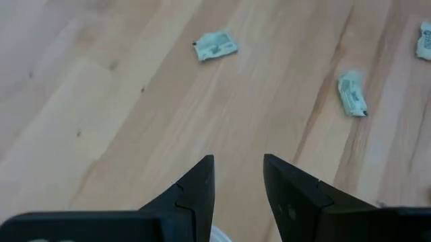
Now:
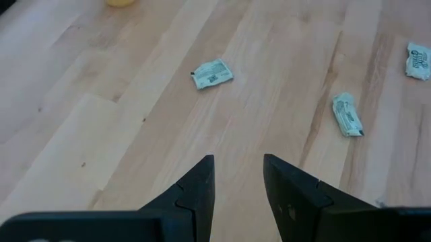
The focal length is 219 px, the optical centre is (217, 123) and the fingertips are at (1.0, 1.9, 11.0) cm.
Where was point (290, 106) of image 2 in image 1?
[294, 84]
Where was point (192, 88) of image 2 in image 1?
[194, 59]
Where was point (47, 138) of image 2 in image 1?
[40, 106]
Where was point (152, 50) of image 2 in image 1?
[152, 17]
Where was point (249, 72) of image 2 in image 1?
[254, 45]
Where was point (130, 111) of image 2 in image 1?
[128, 81]
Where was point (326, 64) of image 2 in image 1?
[335, 40]
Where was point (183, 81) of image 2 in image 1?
[184, 51]
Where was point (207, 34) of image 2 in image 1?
[211, 2]
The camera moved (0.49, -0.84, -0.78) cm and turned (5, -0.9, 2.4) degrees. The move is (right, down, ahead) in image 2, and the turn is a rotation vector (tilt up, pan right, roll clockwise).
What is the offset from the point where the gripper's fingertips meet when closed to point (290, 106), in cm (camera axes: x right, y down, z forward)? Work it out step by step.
In image 1: (294, 84)
Lens distortion: small
With the camera's turn undone = (294, 84) rotated by (-5, 0.9, -2.4) degrees = (296, 100)
Parallax in x = 296 - 290 = 6 px, too small to triangulate
Depth by eye ≈ 27.2 cm
Right of the camera = (x - centre x) * depth / focal length = (290 - 217) * 27.2 / 219 = 9.1 cm
Down from the camera = (y - centre y) * depth / focal length = (106 - 123) * 27.2 / 219 = -2.1 cm
Offset = (right, down, depth) - fingertips = (9.1, -2.1, 27.2) - (1.0, 1.9, 11.0) = (8.1, -4.0, 16.2) cm
Between the fingers? no
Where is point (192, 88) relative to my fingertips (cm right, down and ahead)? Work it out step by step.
In image 1: (194, 59)
Lens distortion: small
With the camera's turn undone = (194, 59) rotated by (-5, 0.9, -2.4) degrees = (196, 80)
Parallax in y = 80 - 88 = -8 px, too small to triangulate
Depth by eye ≈ 28.4 cm
Right of the camera = (x - centre x) * depth / focal length = (192 - 217) * 28.4 / 219 = -3.2 cm
Down from the camera = (y - centre y) * depth / focal length = (88 - 123) * 28.4 / 219 = -4.5 cm
Offset = (right, down, depth) - fingertips = (-3.2, -4.5, 28.4) - (1.0, 1.9, 11.0) = (-4.2, -6.4, 17.4) cm
Between the fingers? no
